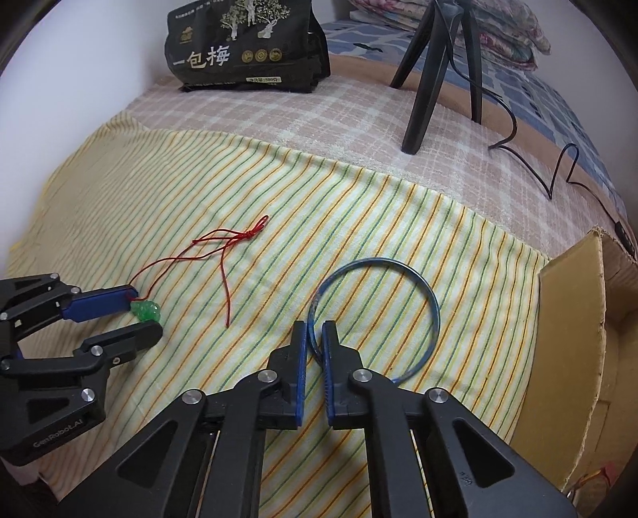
**In this picture, how far from the camera is the pendant at [146, 310]?**
13 cm.

**how far away is the black tripod at [423, 99] from the camera in this shot**
16 cm.

**Could you tell me how far apart the black tripod at [423, 99] and the pendant at [146, 310] really are?**
26 cm.

**the depth at the surface at [194, 219]?**
15 cm.

**The surface at [202, 431] — depth?**
6 cm.

**Guess how far the surface at [125, 154] is from the lens.**
20 cm.

